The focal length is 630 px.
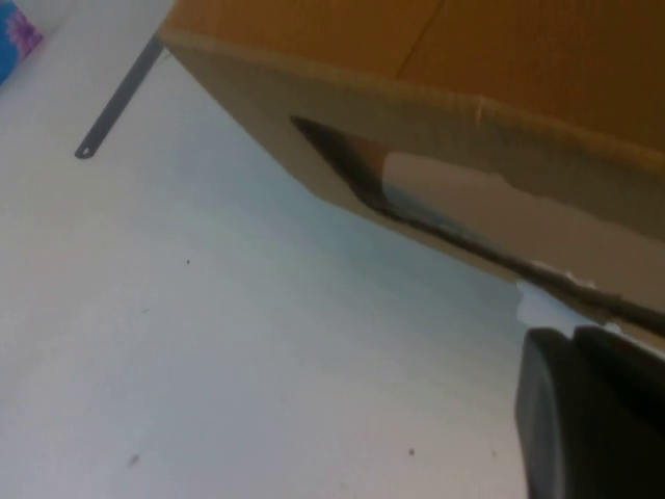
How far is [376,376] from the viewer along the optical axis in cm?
40.5

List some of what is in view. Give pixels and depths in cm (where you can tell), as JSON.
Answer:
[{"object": "thin metal strip", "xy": [115, 105], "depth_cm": 68.9}, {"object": "panel", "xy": [436, 115]}]

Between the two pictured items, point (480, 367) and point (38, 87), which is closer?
point (480, 367)

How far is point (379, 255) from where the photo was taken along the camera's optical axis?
455 millimetres

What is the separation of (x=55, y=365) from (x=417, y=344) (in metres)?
0.304

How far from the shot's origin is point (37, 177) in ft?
2.215

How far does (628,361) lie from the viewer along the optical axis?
0.094 m

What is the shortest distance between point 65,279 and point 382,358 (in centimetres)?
31.9

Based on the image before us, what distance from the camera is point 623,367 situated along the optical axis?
0.091m

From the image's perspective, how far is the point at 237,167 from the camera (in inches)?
22.21

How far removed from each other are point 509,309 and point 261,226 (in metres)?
0.214

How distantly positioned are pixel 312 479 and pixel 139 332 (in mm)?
198

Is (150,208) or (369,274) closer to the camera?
(369,274)

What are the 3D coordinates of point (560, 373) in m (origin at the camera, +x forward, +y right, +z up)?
(0.086, 0.032, -0.016)

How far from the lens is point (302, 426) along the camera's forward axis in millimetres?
406

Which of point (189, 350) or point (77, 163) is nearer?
point (189, 350)

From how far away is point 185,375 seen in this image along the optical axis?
18.25 inches

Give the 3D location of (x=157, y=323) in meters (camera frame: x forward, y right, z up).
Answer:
(0.502, -0.133, -0.054)
